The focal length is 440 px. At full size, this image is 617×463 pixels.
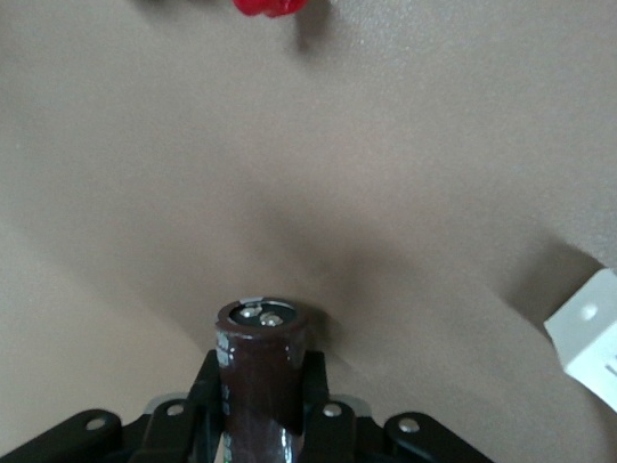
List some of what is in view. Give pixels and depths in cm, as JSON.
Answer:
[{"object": "brown desk", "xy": [437, 175], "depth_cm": 13.9}, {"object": "dark brown cylindrical capacitor", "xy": [262, 384], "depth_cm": 13.2}]

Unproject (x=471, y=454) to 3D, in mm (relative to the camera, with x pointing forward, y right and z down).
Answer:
(101, 37, 50)

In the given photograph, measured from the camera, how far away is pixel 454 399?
6.15 inches

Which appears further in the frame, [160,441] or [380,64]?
[380,64]

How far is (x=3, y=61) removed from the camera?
0.545 feet

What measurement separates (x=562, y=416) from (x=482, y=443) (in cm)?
2.8

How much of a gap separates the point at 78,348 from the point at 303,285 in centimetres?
11.2

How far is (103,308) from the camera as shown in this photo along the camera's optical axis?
0.184 meters

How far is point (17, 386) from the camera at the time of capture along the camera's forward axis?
0.210 metres

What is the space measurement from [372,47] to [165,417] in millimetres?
120

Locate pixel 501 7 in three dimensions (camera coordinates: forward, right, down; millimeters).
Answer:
(123, 54, -62)

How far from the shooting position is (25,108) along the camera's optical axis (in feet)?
0.555

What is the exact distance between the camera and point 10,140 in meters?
0.175

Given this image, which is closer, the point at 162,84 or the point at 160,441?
the point at 160,441

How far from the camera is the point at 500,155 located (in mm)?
133

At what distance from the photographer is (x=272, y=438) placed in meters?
0.136

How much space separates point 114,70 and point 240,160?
2.26 inches

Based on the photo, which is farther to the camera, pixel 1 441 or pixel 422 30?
pixel 1 441
